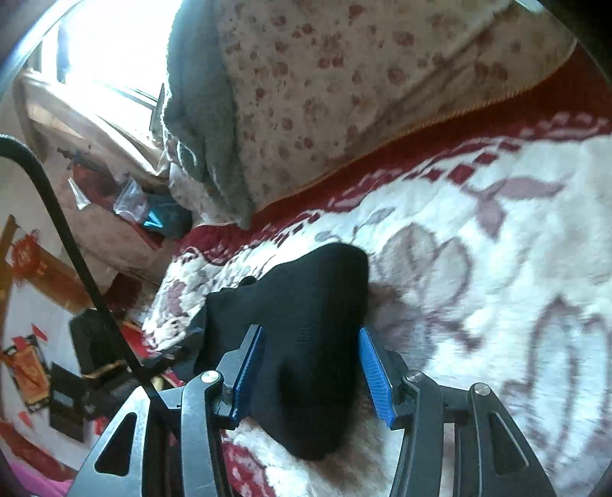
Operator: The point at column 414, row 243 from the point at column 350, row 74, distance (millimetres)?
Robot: Just about 283 mm.
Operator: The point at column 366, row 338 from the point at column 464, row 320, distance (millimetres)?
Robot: Just about 56 mm.
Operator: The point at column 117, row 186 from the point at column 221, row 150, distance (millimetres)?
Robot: Just about 1083 mm.
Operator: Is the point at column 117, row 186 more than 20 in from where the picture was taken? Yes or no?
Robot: Yes.
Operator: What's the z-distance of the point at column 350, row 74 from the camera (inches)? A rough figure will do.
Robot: It's roughly 10 in from the lens.
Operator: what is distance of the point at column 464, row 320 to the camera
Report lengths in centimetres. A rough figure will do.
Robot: Looks like 10 cm.
